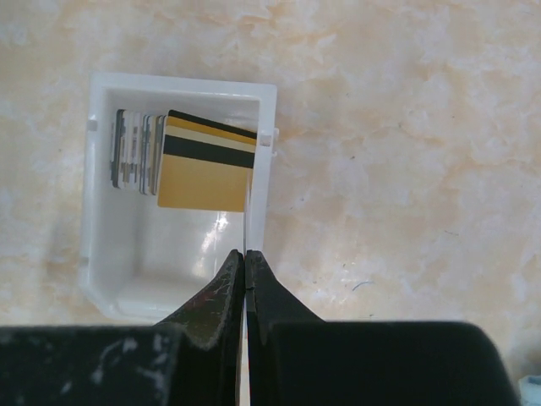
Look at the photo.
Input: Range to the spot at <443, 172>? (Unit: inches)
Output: 12.2 inches.
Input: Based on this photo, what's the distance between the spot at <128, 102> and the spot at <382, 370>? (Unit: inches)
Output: 9.7 inches.
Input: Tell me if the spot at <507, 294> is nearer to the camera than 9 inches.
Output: No.
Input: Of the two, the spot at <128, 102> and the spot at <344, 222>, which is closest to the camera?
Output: The spot at <128, 102>.
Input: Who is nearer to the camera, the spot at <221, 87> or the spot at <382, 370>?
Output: The spot at <382, 370>.
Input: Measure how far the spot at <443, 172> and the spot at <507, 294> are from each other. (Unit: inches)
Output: 4.7 inches.
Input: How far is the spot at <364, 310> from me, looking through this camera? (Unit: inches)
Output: 12.4 inches.
